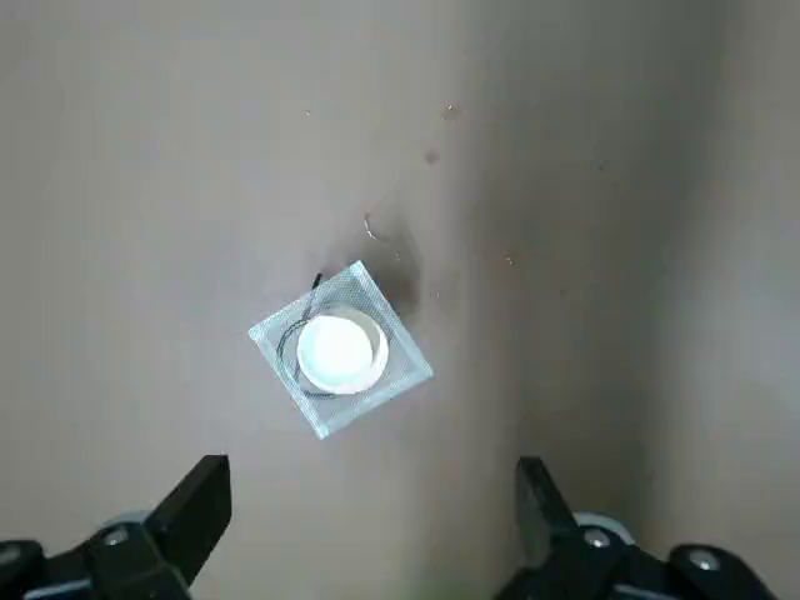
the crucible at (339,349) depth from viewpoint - 43.0 centimeters
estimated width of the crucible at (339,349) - 8.0 centimeters
